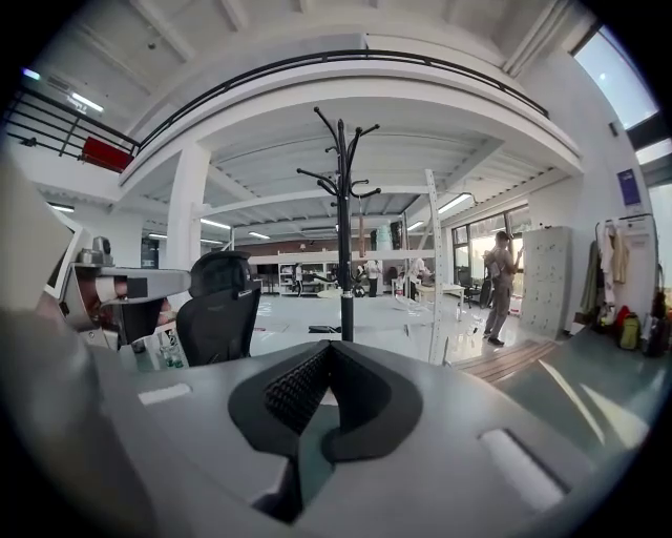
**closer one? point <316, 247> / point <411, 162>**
Point <411, 162>.

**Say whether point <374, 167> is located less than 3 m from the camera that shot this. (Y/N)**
Y.

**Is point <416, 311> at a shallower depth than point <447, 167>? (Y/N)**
Y.

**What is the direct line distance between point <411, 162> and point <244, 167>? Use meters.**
~2.53 m.

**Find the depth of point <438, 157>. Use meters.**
~1.83 m.

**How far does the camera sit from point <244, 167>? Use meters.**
~2.00 m.

